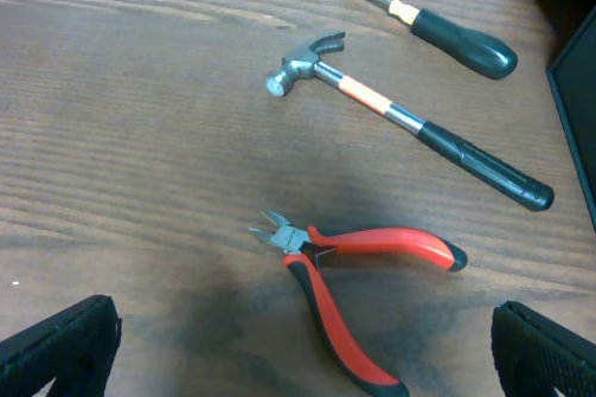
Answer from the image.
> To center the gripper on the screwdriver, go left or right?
Right
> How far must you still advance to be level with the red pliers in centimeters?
8.9 centimeters
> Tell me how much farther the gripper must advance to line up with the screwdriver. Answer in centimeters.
20.0 centimeters
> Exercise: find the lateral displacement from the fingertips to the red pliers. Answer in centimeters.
Left by 0.2 centimeters
